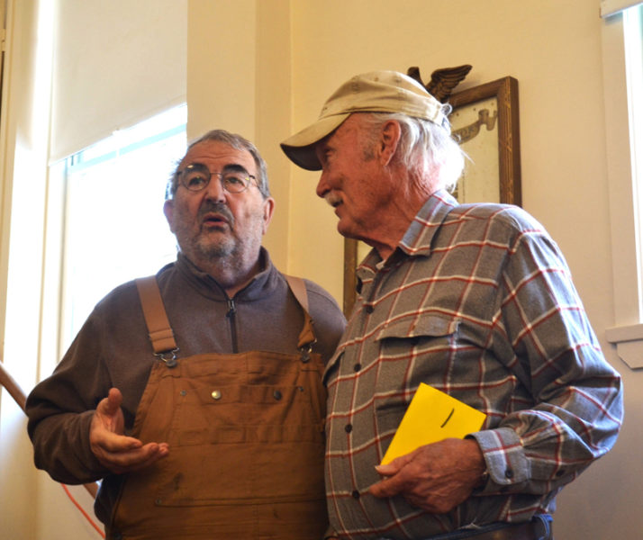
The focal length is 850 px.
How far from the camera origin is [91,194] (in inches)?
181

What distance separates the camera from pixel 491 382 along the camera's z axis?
5.05 ft

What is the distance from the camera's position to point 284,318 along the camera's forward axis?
216 centimetres

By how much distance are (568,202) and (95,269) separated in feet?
9.50

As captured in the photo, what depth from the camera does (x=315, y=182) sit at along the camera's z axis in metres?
3.13

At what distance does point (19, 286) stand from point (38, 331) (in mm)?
258

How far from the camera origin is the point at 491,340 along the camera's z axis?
1533 mm

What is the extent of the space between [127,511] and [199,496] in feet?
0.54

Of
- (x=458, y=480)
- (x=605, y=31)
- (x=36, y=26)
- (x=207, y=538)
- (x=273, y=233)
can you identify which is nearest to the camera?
(x=458, y=480)

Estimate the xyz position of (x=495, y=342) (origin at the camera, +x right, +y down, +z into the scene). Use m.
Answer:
(0.31, 0.13, 1.53)

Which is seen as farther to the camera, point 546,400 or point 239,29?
point 239,29

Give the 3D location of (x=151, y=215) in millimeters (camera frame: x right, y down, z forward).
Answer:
(-836, -268, 4199)

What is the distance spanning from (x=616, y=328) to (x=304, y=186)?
1431 millimetres

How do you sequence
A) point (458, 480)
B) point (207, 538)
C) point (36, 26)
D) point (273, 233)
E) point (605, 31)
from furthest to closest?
point (36, 26) → point (273, 233) → point (605, 31) → point (207, 538) → point (458, 480)

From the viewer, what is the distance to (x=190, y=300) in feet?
6.93

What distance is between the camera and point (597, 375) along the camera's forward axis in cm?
146

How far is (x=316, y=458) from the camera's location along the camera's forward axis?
1914 mm

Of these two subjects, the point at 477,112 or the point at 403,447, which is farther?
the point at 477,112

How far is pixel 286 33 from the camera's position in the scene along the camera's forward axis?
3348 mm

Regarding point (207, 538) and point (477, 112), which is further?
point (477, 112)

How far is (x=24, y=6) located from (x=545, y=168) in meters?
3.67

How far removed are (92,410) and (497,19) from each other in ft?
5.37

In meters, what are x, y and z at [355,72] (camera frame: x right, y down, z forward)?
(0.12, -0.71, 3.07)
